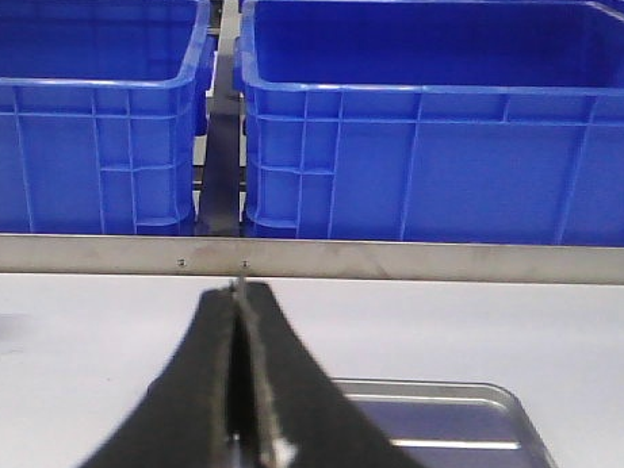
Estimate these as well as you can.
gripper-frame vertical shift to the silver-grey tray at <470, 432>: down: 8.9in
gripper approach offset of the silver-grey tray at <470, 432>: 8.7in
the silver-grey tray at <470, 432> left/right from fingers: right: 5.6in
